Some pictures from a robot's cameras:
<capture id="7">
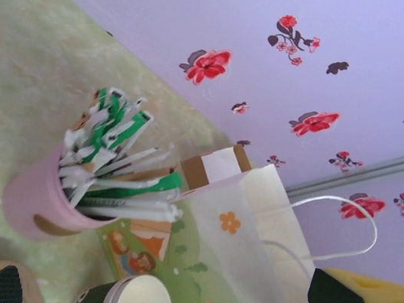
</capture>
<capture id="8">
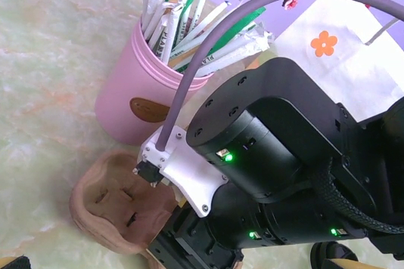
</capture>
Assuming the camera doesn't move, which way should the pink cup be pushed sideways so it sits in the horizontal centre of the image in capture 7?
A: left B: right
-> B
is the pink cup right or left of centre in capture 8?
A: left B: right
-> A
